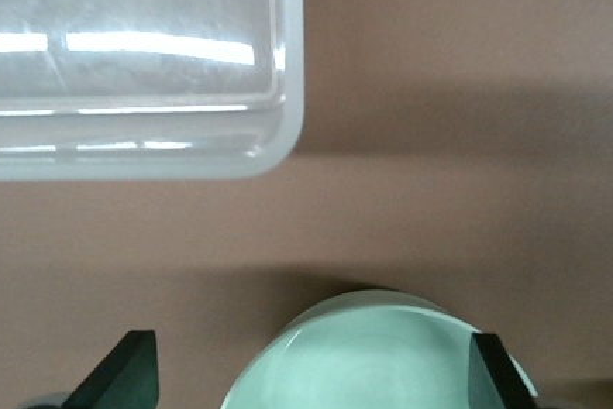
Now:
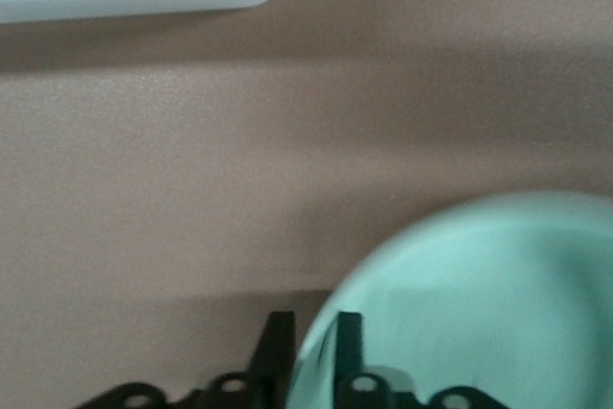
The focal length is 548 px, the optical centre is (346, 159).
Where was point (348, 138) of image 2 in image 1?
[334, 216]
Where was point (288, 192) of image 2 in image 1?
[287, 254]
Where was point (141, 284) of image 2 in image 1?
[173, 320]
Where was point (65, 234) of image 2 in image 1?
[117, 281]
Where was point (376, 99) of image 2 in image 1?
[355, 188]
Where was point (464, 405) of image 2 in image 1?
on the gripper
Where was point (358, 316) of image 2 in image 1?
on the gripper
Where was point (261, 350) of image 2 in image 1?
on the gripper
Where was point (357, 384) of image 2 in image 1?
on the gripper
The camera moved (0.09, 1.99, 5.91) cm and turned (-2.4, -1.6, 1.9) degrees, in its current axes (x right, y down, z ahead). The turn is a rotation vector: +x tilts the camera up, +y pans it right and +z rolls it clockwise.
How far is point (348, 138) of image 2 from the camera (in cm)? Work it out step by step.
Match in image 1: (334, 216)
Lens distortion: small
With the camera's turn undone = (334, 216) rotated by (2.4, 1.6, -1.9) degrees = (351, 193)
Parallax in y = 193 - 138 = 55 px
Pixels from centre = 193 - 159 = 34 px
Depth = (focal length × move down - pixels from centre × move ahead) / parallax = (548 × 1.99 - 34 × 5.91) / 55 = (1090.52 - 200.94) / 55 = 889.58 / 55 = 16.2 cm
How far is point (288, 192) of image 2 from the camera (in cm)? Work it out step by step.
Match in image 1: (287, 254)
Lens distortion: small
With the camera's turn undone = (287, 254) rotated by (2.4, 1.6, -1.9) degrees = (306, 232)
Parallax in y = 232 - 192 = 40 px
Pixels from centre = 232 - 159 = 73 px
Depth = (focal length × move down - pixels from centre × move ahead) / parallax = (548 × 1.99 - 73 × 5.91) / 40 = (1090.52 - 431.43) / 40 = 659.09 / 40 = 16.5 cm
